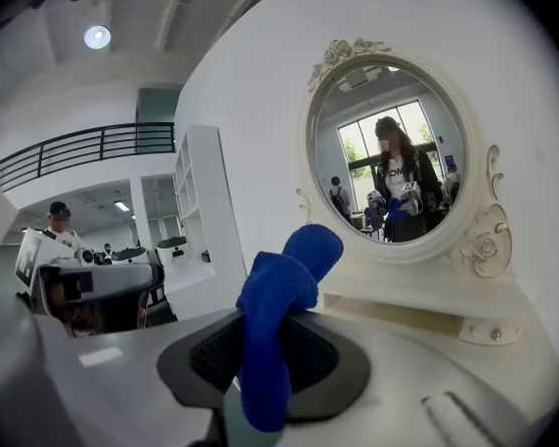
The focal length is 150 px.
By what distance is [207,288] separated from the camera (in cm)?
92.7

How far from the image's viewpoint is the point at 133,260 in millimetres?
1470

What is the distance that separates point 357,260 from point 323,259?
1.381ft

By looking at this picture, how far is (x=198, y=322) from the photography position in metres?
0.068

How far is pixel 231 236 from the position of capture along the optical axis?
109.3cm

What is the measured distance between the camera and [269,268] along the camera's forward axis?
0.096 metres

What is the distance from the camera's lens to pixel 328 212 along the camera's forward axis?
1.630 ft

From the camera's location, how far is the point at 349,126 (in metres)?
0.426

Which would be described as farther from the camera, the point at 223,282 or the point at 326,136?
the point at 223,282

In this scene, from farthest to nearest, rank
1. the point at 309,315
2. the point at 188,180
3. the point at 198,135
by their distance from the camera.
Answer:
1. the point at 188,180
2. the point at 198,135
3. the point at 309,315

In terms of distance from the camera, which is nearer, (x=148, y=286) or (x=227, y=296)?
(x=148, y=286)

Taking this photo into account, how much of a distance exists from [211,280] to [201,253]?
70.3 centimetres

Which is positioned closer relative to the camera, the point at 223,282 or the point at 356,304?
the point at 356,304

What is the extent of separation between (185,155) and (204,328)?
4.701 feet

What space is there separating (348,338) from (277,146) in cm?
70.8

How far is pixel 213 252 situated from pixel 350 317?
35.68 inches

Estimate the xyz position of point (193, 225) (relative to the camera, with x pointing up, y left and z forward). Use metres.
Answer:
(-0.008, 0.930, 1.501)

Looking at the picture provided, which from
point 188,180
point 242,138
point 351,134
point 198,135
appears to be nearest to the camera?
point 351,134

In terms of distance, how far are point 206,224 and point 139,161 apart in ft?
8.705

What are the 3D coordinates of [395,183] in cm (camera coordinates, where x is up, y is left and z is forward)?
(11.4, -32.5, 37.1)

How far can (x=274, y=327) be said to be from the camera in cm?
8.2

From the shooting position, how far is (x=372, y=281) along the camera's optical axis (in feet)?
1.345

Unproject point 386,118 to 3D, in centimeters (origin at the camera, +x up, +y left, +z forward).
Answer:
(30.1, -30.9, 34.5)
